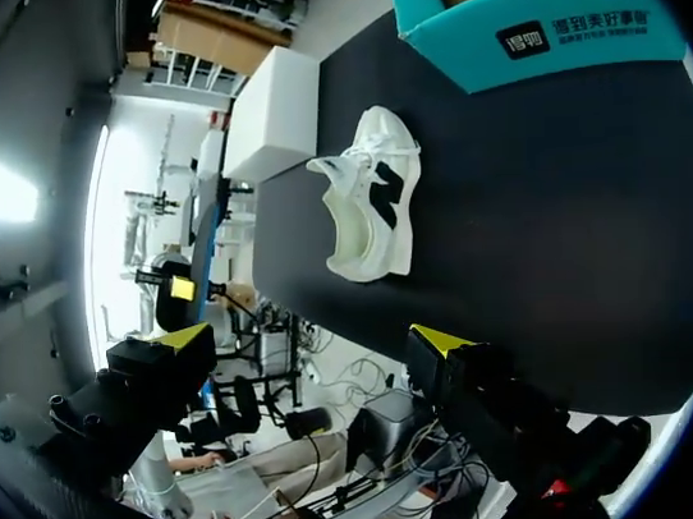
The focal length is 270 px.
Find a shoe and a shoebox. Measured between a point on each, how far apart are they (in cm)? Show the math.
Shoe: at (375, 175), depth ≈ 37.7 cm
Shoebox: at (466, 37), depth ≈ 19.5 cm
Difference across the image ≈ 14.3 cm
Depth difference = 37.7 - 19.5 = 18.2 cm
Distance = √(difference across the image² + depth difference²) = √(14.3² + 18.2²) = 23.1 cm
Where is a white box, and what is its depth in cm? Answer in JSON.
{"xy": [272, 129], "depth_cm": 58.4}
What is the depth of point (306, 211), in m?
0.674
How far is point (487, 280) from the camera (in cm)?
28.7
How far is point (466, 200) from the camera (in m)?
0.322
